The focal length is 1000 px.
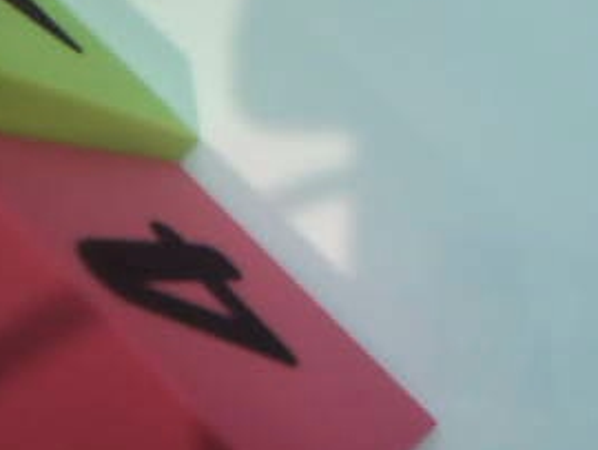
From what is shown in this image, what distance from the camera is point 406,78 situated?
0.13 meters

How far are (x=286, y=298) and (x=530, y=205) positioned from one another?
33 mm

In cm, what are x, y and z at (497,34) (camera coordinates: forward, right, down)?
(13.0, 2.6, -2.5)

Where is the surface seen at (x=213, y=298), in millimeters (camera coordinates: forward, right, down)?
(110, -9, 8)

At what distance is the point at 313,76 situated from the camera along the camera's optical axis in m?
0.14

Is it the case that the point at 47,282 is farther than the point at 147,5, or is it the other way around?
the point at 147,5

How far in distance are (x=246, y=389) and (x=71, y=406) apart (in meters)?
0.02

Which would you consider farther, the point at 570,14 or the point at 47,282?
the point at 570,14

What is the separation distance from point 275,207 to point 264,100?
0.01 meters

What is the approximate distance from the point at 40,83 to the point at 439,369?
6.1 centimetres

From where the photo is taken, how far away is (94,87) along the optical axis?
0.395ft

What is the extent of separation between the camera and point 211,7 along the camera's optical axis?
0.14 metres

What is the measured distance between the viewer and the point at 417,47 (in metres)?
0.13

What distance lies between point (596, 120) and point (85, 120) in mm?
62

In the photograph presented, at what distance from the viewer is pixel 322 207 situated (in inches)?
5.35

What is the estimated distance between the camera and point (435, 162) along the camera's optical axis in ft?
0.43

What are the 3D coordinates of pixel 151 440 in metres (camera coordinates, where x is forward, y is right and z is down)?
(0.086, -0.012, 0.018)

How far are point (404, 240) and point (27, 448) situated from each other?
6.0 centimetres

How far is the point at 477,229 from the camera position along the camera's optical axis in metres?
0.13

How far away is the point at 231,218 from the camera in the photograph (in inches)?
5.48
